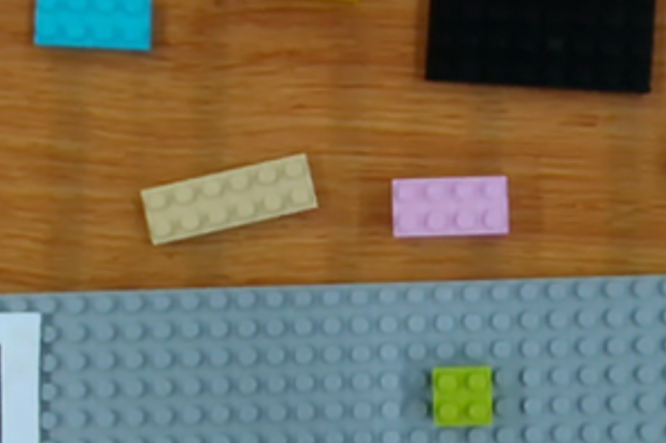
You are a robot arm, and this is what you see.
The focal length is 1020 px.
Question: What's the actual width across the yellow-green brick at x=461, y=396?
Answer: roughly 0.016 m

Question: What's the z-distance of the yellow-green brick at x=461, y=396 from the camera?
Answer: roughly 0.278 m

